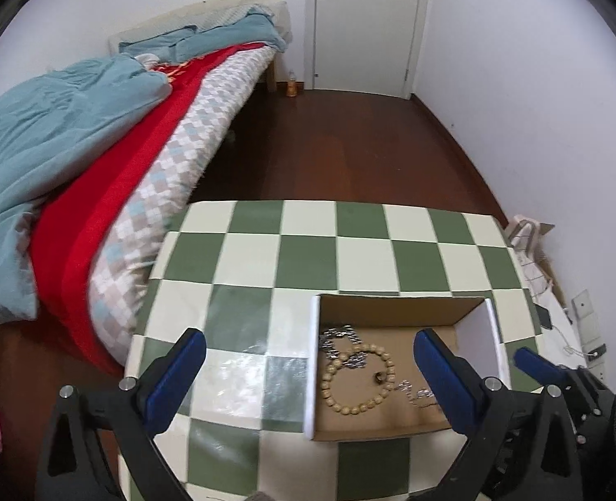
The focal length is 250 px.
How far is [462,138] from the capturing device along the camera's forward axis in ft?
3.978

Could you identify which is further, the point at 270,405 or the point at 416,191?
the point at 416,191

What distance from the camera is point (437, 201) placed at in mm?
1053

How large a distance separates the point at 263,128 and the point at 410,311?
1.447 meters

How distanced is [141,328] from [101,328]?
3.42 inches

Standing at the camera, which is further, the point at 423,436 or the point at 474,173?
the point at 474,173

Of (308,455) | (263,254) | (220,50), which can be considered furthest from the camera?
(220,50)

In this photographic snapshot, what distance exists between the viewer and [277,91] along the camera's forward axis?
181.5 cm

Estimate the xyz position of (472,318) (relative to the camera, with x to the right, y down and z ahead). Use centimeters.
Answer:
(17.7, 7.3, 22.4)

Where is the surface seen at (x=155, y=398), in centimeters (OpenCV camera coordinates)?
(-4.9, 4.7, 6.0)

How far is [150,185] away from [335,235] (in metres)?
0.336

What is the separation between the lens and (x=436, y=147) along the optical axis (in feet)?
4.478

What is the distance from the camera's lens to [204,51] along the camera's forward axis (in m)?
1.095

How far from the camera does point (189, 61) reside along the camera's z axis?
3.358ft

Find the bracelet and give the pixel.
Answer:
(360, 380)

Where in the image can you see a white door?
(364, 29)

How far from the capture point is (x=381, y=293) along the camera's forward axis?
28.8 centimetres

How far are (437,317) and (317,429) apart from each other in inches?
6.66

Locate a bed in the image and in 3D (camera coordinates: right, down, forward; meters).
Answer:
[100,174], at (-0.405, -0.152, 0.355)

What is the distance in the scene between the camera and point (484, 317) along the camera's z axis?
0.668 ft
